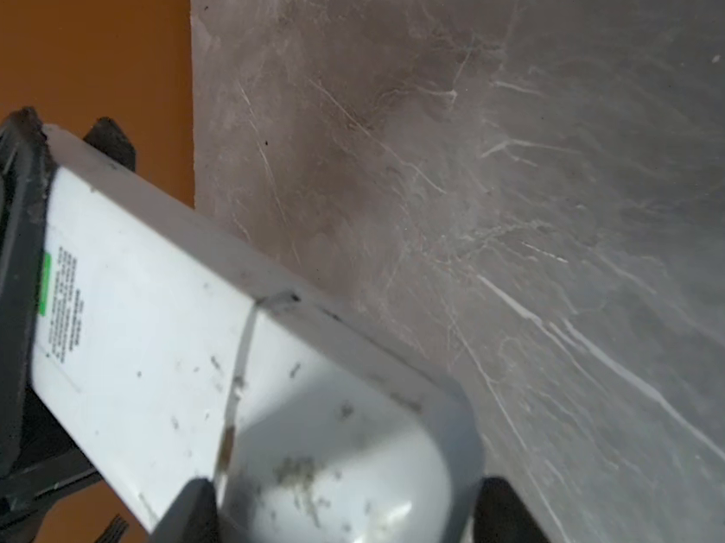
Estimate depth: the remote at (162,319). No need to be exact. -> roughly 4 in
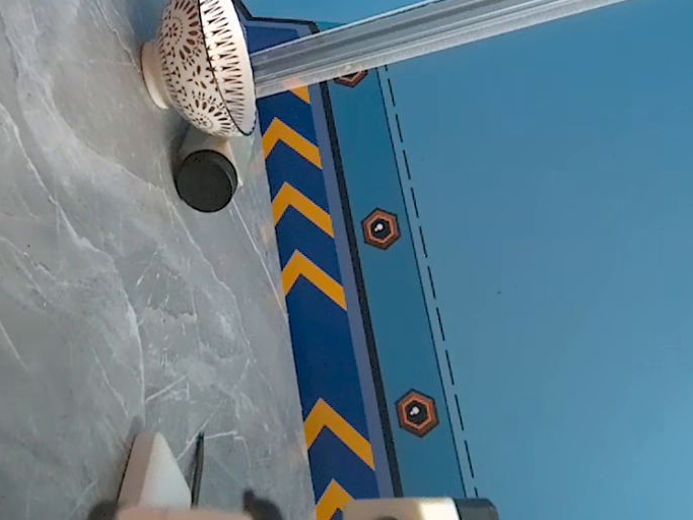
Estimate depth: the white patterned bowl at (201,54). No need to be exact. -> roughly 16 in
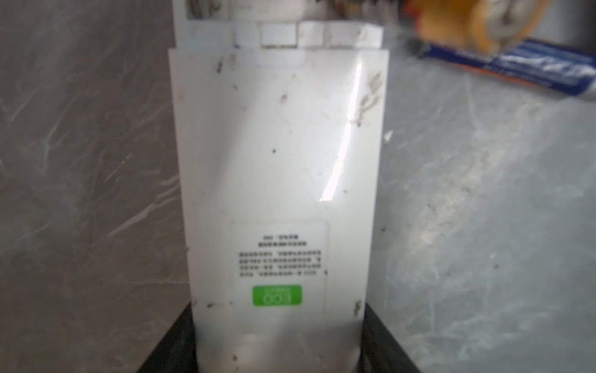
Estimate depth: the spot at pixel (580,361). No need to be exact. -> roughly 4 in
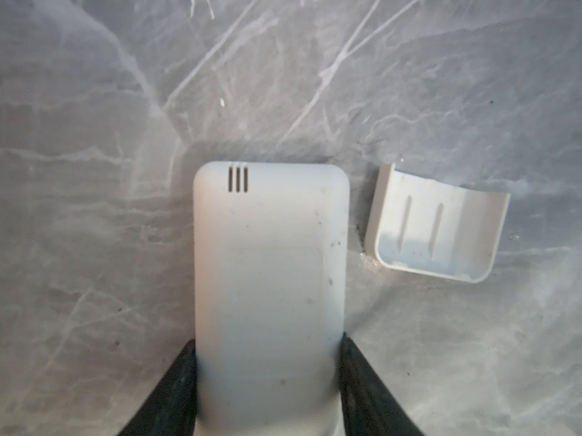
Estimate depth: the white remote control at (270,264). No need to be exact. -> roughly 3 in
